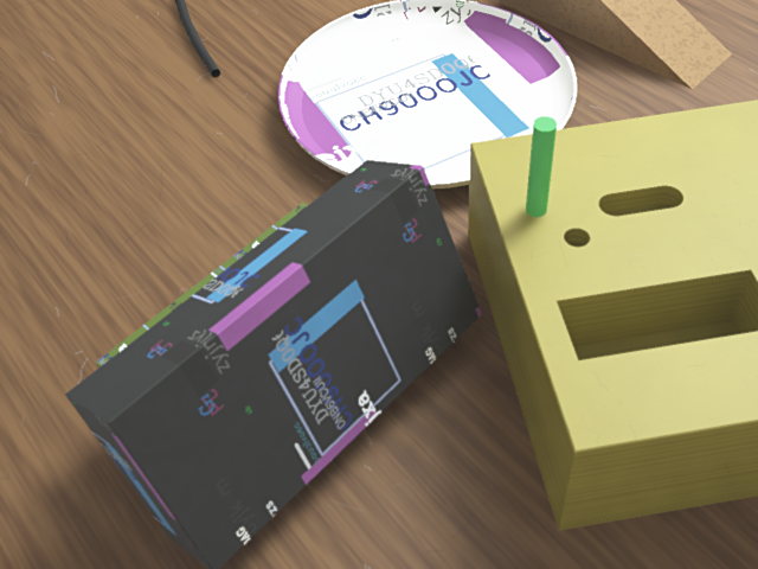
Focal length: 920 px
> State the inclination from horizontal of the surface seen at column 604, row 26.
Approx. 90 degrees.
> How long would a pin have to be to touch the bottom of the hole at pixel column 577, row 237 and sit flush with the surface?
Approx. 1 centimetre.
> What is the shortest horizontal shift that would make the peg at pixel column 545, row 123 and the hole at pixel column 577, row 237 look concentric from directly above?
Approx. 2 centimetres.
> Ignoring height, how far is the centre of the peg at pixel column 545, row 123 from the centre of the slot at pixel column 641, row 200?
Approx. 5 centimetres.
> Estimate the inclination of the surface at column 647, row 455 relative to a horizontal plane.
Approx. 90 degrees.
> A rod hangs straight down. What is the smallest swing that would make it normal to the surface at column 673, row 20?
Approx. 25 degrees.
